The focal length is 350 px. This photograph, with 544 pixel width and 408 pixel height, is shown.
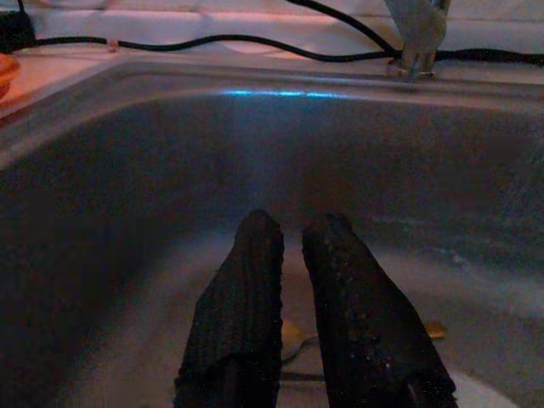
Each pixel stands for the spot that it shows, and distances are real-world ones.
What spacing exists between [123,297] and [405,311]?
274 mm

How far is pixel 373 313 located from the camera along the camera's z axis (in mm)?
62

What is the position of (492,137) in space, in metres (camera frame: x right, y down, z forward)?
(0.179, -0.050, 0.271)

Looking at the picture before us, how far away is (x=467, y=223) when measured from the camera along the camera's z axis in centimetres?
31.7

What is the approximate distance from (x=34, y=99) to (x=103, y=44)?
149 millimetres

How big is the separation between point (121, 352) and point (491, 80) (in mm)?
394

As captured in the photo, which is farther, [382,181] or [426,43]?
[382,181]

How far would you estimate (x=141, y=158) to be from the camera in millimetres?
268

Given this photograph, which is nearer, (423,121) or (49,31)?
(423,121)

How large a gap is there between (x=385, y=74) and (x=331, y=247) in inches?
10.83

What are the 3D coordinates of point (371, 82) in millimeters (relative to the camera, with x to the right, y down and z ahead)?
(85, -100, 287)

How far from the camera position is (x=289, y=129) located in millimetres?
296

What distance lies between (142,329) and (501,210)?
333mm

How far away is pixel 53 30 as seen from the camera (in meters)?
0.369

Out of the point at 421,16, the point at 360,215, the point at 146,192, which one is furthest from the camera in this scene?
the point at 360,215

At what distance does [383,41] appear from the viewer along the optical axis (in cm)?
31.2

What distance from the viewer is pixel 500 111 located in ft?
0.856

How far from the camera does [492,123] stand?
0.872 ft

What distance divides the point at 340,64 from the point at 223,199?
173 mm

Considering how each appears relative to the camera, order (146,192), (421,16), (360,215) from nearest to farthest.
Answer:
1. (421,16)
2. (146,192)
3. (360,215)

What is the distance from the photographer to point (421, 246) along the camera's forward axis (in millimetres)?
340

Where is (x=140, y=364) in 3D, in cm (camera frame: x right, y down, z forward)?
(-10.5, 13.2, 26.7)

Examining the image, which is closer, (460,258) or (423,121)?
(423,121)
